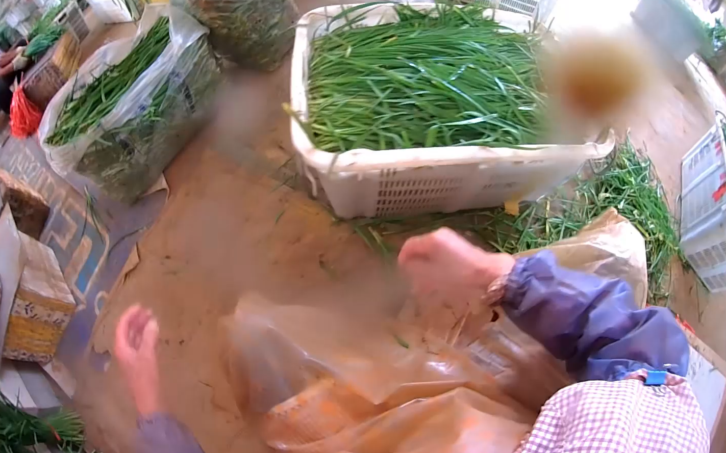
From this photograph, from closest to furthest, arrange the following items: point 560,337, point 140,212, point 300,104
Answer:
1. point 560,337
2. point 300,104
3. point 140,212

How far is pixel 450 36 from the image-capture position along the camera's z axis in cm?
59.3

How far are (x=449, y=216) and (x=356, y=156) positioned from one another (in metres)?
0.433

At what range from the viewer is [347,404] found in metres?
0.342

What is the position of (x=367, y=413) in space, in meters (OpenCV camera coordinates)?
(0.007, 0.238, 0.346)

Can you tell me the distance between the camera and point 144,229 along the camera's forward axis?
810 millimetres

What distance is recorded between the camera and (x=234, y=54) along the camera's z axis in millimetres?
981

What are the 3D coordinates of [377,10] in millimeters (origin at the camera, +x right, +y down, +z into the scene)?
(38, -517, 619)

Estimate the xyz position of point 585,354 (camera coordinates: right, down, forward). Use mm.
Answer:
(237, 139, 249)

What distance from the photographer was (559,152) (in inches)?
19.41

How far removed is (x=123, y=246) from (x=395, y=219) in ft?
2.805

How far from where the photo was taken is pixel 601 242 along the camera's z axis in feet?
1.214

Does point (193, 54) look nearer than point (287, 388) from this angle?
No

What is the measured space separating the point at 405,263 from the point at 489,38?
589 millimetres

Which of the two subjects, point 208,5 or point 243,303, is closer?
point 243,303

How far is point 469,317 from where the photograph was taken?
52.4 centimetres

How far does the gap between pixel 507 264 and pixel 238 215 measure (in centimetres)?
69.9

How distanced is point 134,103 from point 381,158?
2.041 feet

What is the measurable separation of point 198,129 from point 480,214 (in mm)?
891

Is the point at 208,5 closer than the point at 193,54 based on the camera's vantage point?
Yes

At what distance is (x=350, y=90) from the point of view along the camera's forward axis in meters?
0.604

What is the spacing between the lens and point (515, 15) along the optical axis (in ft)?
2.103

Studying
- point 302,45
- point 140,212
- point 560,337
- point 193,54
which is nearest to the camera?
point 560,337
